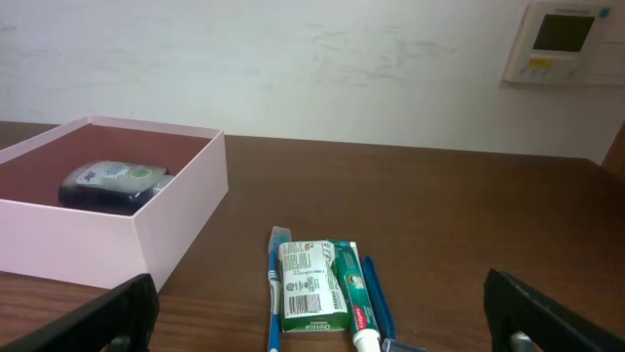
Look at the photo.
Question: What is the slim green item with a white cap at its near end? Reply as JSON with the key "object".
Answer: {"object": "tube"}

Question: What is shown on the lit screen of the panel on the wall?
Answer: Nothing; the screen is dark.

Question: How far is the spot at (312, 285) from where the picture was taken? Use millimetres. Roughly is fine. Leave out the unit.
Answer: 270

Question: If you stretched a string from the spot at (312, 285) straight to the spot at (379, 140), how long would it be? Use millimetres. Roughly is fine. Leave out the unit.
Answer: 415

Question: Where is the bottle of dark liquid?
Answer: In the open box

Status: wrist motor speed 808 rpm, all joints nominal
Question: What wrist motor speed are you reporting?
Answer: My wrist motor speed is 808 rpm.

